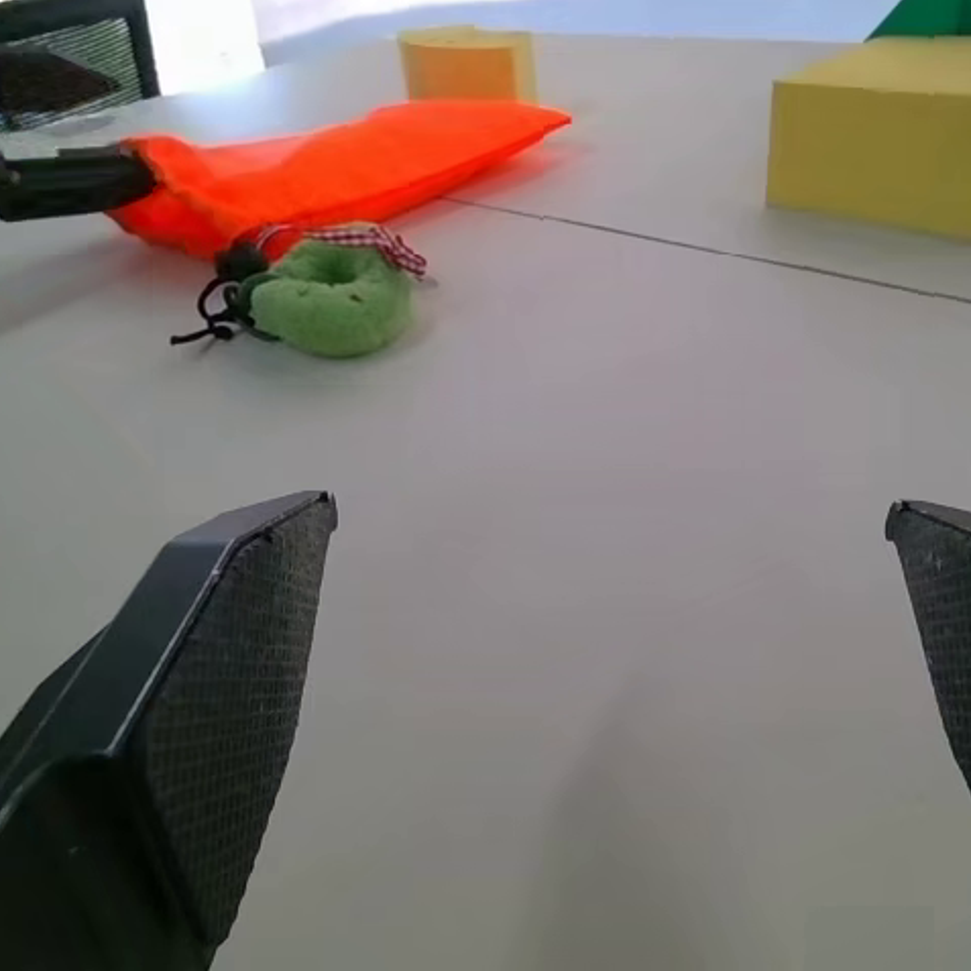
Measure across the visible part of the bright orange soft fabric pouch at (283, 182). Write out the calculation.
Actual size ≈ 17.5 cm
Opposite edges: (136, 202), (513, 153)
Size in pixels = √((513 − 136)² + (202 − 153)²) = 380 px
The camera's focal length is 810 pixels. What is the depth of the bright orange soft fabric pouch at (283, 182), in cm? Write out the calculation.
Distance from the camera = focal length × actual size / size in pixels = 810 × 17.5 / 380 = 37.3 cm
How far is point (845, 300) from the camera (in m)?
0.26
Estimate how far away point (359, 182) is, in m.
0.35
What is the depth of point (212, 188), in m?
0.32
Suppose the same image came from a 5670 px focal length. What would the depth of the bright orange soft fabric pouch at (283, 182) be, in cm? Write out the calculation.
Distance from the camera = focal length × actual size / size in pixels = 5670 × 17.5 / 380 = 261.1 cm
